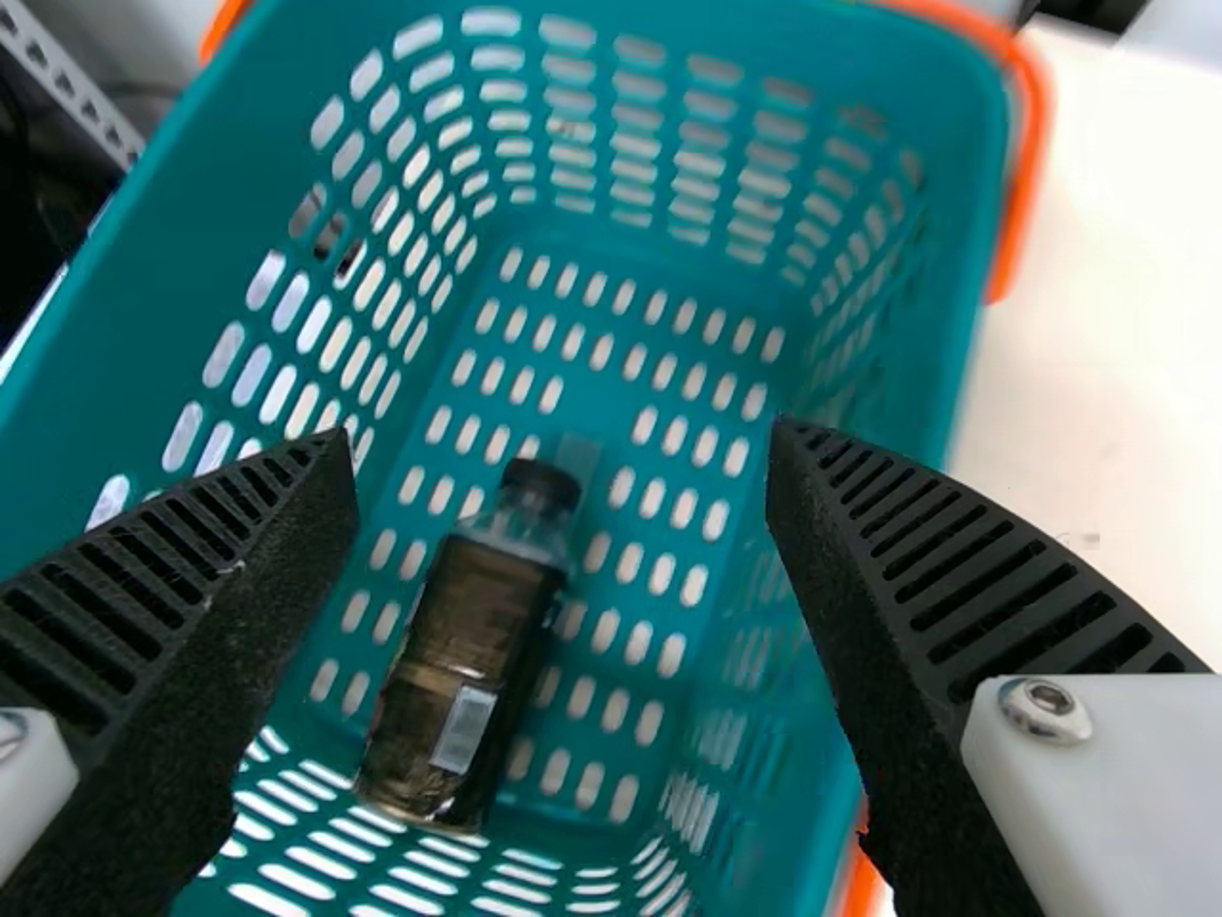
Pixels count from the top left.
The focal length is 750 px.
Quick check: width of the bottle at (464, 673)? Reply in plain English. The breadth of the bottle at (464, 673) is about 6.0 cm.
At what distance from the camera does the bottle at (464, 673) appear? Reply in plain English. The photo places the bottle at (464, 673) at a depth of 31.6 cm.
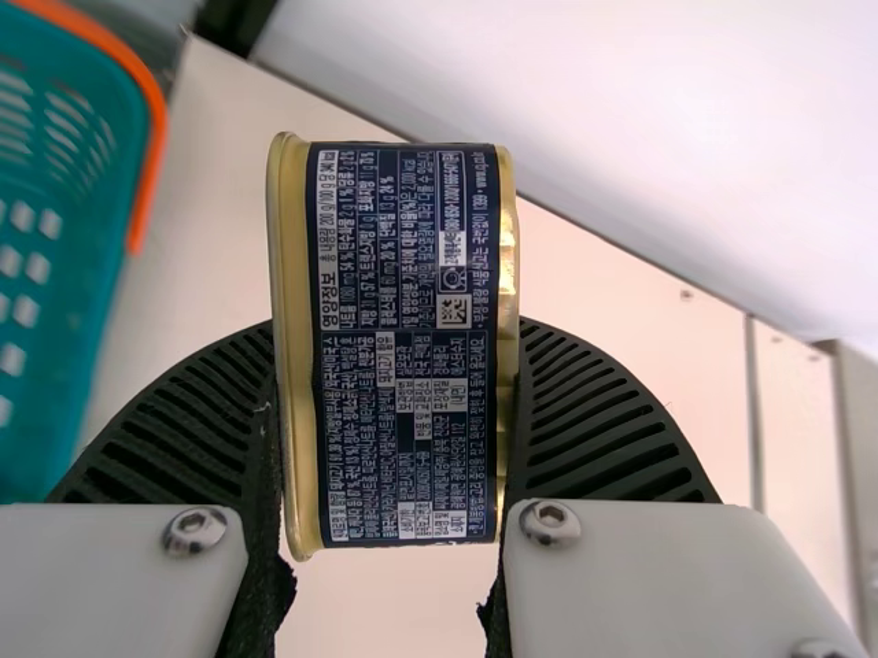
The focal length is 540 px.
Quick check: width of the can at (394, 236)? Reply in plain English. The breadth of the can at (394, 236) is about 4.7 cm.
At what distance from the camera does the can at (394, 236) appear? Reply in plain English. The photo places the can at (394, 236) at a depth of 10.1 cm.
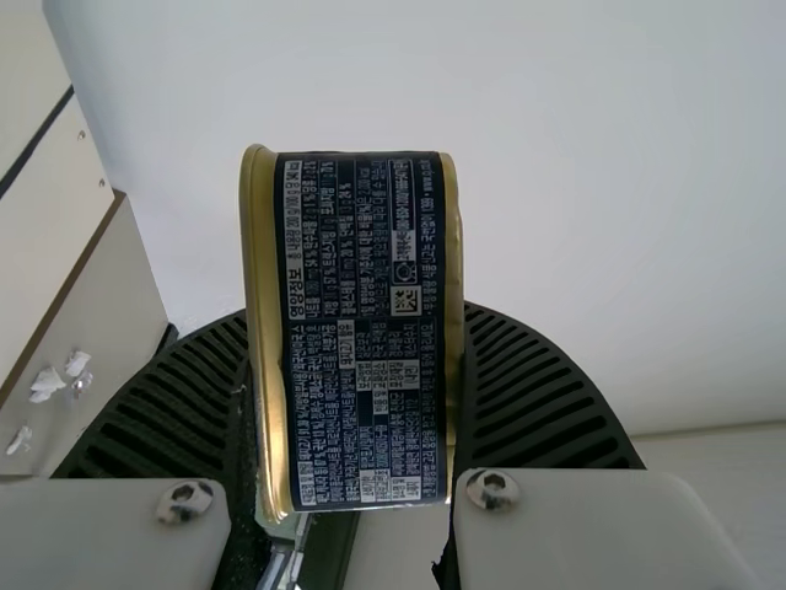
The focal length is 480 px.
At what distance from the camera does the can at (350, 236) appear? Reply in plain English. The photo places the can at (350, 236) at a depth of 10.1 cm.
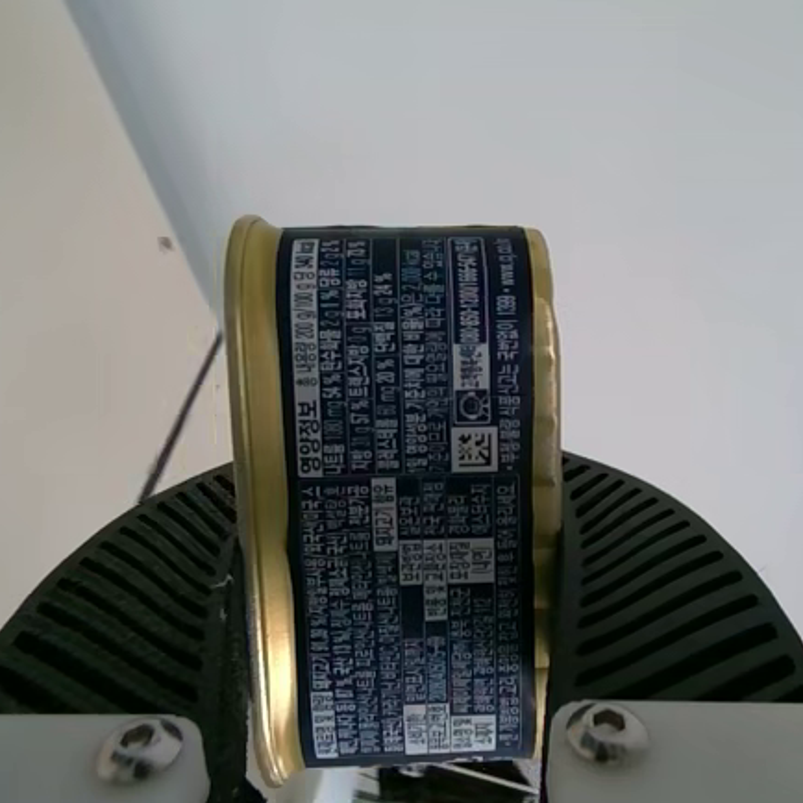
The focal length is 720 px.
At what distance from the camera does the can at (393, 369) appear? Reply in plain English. The photo places the can at (393, 369) at a depth of 10.1 cm.
